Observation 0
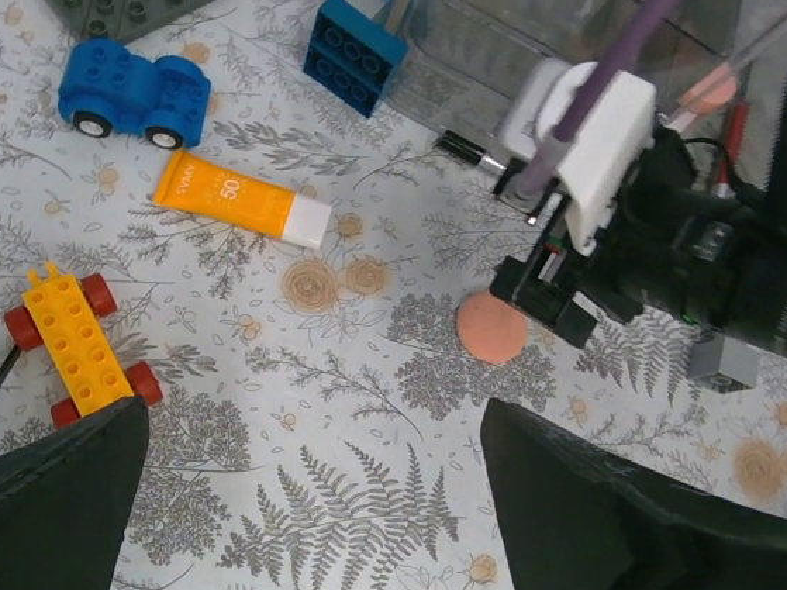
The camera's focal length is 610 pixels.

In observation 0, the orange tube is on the left.
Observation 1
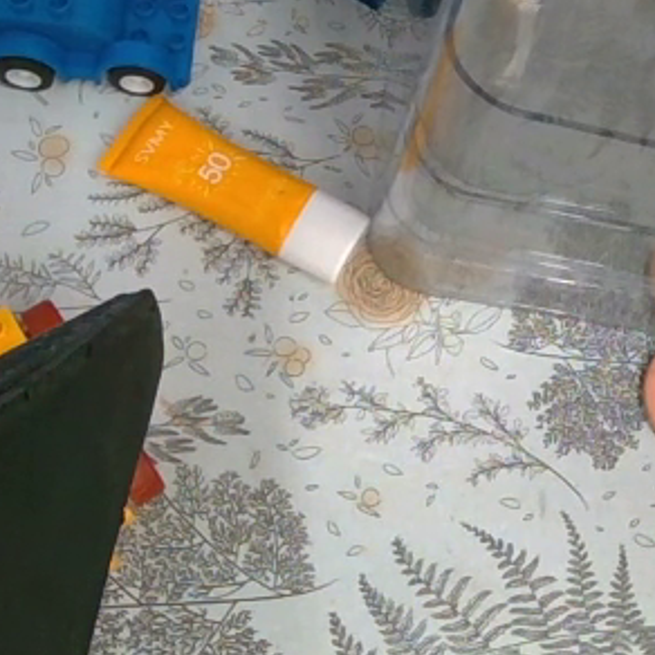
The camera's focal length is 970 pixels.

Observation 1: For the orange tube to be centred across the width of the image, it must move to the right.
